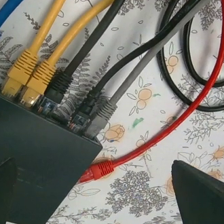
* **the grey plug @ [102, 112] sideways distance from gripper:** 0.6 centimetres right
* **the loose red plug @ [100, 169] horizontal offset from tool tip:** 0.6 centimetres right
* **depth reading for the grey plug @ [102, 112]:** 21.0 centimetres
